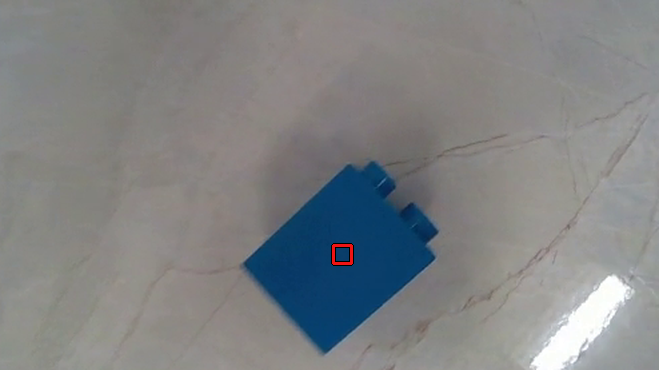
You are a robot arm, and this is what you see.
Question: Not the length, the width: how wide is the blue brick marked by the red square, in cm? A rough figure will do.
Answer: About 4cm.

